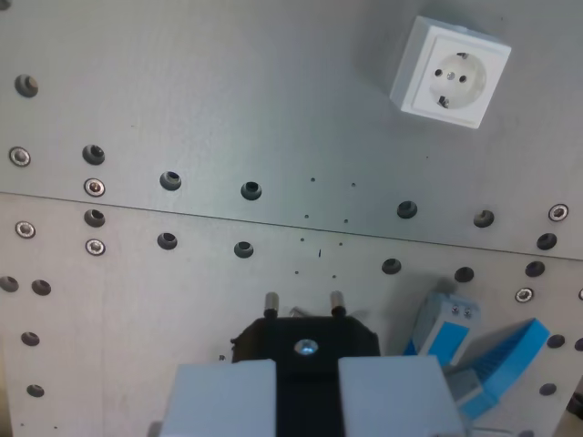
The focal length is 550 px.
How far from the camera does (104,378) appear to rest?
1.918 ft

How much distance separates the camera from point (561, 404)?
1.995ft

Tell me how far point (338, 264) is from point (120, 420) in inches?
12.01

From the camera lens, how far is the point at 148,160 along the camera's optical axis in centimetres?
47.1

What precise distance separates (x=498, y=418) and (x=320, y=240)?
11.87 inches

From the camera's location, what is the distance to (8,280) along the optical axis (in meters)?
0.528

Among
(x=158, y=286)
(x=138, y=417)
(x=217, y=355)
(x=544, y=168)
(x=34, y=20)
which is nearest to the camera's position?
(x=34, y=20)

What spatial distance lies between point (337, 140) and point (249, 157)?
0.249ft

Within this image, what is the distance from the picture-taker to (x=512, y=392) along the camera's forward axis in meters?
0.598

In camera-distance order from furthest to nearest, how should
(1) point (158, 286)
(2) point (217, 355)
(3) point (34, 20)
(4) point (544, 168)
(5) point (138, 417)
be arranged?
(5) point (138, 417)
(2) point (217, 355)
(1) point (158, 286)
(4) point (544, 168)
(3) point (34, 20)

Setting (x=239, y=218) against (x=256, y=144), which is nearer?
(x=256, y=144)

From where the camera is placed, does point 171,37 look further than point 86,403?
No

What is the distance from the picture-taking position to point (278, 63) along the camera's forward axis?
434mm

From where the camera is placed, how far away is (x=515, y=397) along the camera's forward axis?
60.1 centimetres

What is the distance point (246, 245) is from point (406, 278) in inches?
6.14

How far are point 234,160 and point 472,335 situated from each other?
0.880 feet

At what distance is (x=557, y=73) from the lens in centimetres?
43.9

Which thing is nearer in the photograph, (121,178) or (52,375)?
(121,178)

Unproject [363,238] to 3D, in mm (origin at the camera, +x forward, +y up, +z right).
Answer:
(507, -7, 64)

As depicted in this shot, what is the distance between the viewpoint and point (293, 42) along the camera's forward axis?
0.426 metres

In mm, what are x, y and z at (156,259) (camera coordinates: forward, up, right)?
(517, -28, -128)

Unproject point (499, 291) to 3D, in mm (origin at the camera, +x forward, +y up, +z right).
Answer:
(536, -60, 199)

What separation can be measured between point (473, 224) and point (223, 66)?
0.258 m
